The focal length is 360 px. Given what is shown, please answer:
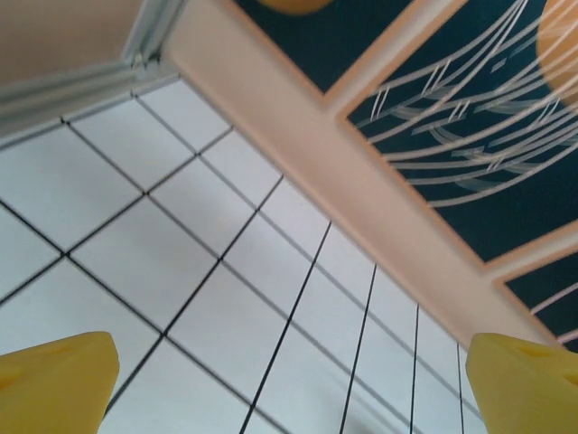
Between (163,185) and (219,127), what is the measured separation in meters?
0.149

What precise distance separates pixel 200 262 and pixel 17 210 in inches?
6.08

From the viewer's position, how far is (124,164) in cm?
35.7

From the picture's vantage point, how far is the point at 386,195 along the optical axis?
0.528 metres

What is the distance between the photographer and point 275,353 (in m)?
0.351

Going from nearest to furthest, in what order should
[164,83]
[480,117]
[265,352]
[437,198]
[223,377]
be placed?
[223,377] < [265,352] < [480,117] < [164,83] < [437,198]

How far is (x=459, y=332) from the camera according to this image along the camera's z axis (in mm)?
597

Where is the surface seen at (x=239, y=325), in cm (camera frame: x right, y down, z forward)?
(-4.5, 10.1, 34.2)

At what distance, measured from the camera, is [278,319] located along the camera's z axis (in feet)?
1.234

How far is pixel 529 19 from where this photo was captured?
0.375 meters

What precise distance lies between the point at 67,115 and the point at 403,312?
0.494 meters

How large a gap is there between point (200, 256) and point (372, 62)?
0.314 meters

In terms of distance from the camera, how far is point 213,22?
0.478 meters

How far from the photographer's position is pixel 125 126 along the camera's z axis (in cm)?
38.6

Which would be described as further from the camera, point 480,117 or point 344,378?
point 480,117

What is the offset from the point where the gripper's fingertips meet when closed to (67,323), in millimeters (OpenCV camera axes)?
(-158, 40, 158)

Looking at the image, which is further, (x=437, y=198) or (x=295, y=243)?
(x=437, y=198)

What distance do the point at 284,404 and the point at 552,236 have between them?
42.4 centimetres

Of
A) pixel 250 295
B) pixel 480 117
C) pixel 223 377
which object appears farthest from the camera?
pixel 480 117

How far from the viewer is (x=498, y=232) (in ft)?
1.657

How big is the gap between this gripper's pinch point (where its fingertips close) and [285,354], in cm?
28.3

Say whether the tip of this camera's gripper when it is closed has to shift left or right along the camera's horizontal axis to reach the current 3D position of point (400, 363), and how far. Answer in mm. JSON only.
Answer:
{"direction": "right", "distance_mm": 147}

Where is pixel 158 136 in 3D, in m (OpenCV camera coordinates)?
(-0.148, -0.095, 0.408)

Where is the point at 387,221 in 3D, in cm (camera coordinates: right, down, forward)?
(15.4, 0.3, 54.7)

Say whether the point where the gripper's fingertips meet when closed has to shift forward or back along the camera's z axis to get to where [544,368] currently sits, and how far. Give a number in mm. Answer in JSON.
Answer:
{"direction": "back", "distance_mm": 24}

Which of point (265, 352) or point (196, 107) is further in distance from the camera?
point (196, 107)

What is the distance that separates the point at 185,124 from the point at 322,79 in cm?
18.9
